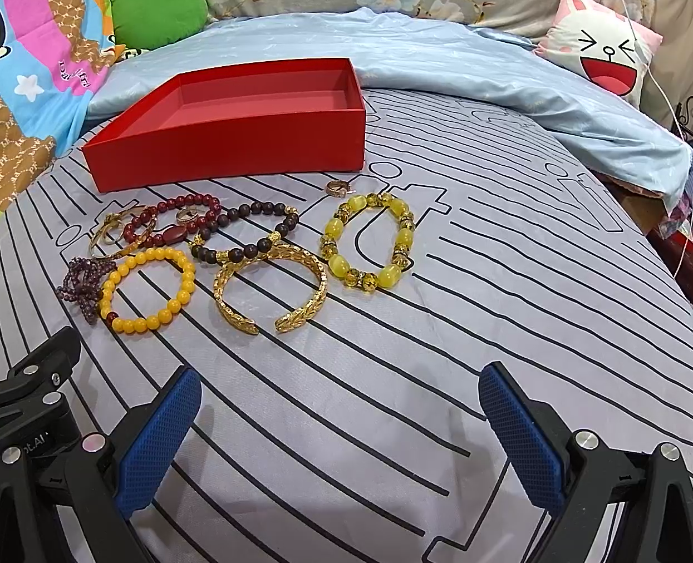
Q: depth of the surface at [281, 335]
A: approx. 15.9 cm
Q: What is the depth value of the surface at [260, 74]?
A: approx. 38.7 cm
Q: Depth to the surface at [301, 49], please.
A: approx. 49.8 cm
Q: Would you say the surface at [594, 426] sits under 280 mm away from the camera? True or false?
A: true
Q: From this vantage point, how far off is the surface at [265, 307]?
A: approx. 16.9 cm
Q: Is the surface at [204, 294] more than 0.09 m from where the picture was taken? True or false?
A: true
